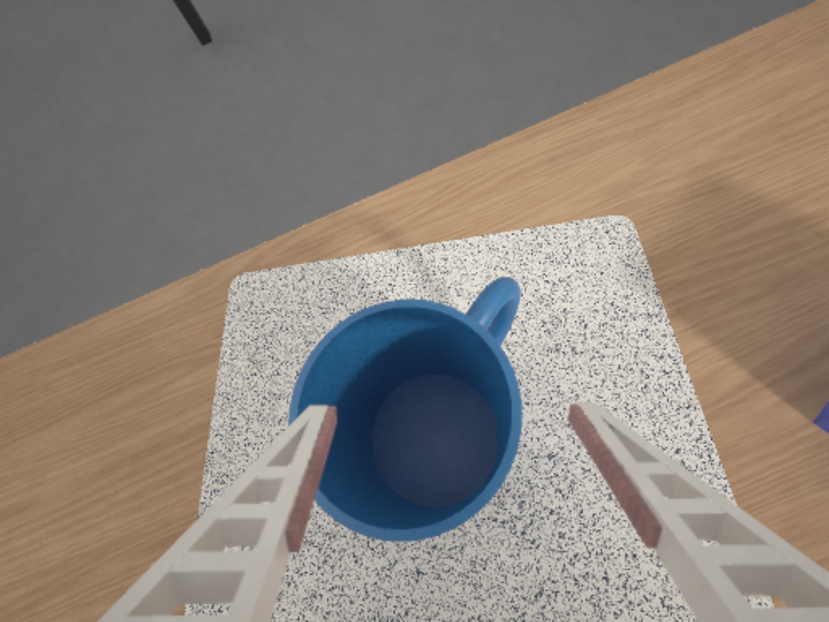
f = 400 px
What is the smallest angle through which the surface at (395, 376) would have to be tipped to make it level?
86 deg

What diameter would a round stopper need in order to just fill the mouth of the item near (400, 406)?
70 mm

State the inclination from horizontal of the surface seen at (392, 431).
0 deg

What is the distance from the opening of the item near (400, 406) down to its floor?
85 mm

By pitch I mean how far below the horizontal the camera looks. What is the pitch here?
64 deg

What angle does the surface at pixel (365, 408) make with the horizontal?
87 deg

